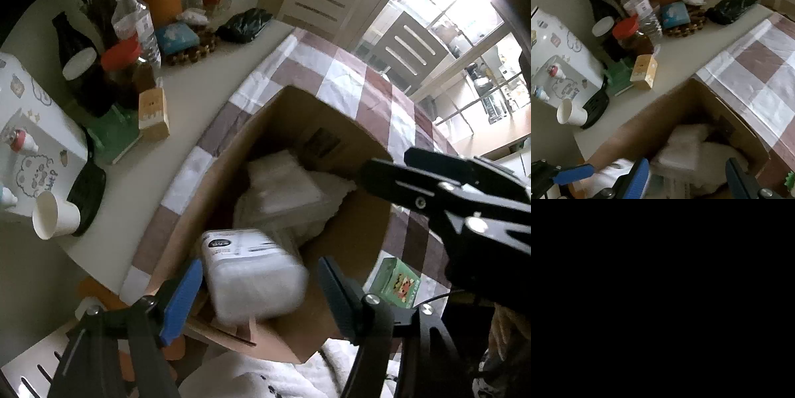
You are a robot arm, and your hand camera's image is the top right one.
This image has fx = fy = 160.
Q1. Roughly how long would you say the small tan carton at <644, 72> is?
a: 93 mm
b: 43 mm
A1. a: 93 mm

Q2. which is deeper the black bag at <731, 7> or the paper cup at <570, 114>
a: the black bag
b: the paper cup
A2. a: the black bag

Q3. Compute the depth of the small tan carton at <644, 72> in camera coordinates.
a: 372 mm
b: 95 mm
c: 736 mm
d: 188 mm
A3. a: 372 mm

